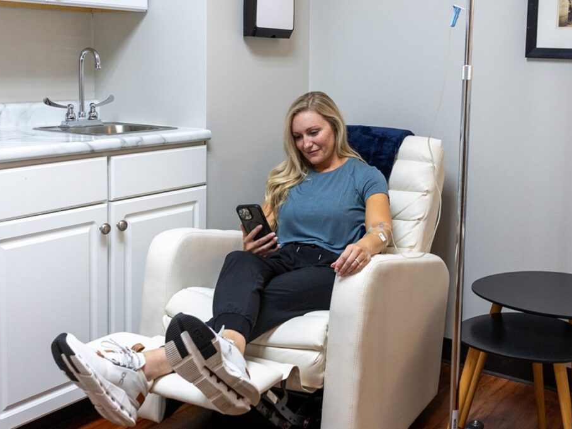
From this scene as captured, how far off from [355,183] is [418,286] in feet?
1.38

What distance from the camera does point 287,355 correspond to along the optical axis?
2.20 meters

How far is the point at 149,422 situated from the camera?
2.59 m

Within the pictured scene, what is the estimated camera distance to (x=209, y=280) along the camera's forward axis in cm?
258

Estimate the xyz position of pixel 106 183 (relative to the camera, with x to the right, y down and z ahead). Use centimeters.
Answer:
(-56, -10, 255)

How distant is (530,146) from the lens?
2.82 meters

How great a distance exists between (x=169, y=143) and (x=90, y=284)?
1.77 feet

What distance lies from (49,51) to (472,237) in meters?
1.72

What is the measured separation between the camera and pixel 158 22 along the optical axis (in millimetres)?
2967

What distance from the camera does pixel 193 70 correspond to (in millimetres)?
2901

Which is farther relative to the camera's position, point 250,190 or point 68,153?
point 250,190

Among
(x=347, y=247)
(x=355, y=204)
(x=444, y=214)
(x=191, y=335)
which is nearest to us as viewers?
(x=191, y=335)

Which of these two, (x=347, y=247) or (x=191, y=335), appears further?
(x=347, y=247)

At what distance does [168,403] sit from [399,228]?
922 millimetres

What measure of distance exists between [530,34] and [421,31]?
17.1 inches

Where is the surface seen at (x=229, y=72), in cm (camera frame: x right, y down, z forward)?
(-21, -52, 296)

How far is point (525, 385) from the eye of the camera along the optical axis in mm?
2909

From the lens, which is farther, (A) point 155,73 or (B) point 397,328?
(A) point 155,73

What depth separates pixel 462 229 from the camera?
82.1 inches

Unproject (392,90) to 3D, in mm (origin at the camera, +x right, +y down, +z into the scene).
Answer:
(412, -476, 3130)

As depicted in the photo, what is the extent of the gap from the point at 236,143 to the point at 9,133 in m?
0.81

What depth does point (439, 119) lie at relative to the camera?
3.02 metres

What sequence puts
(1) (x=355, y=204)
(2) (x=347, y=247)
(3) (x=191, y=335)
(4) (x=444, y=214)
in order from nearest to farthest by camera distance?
(3) (x=191, y=335), (2) (x=347, y=247), (1) (x=355, y=204), (4) (x=444, y=214)
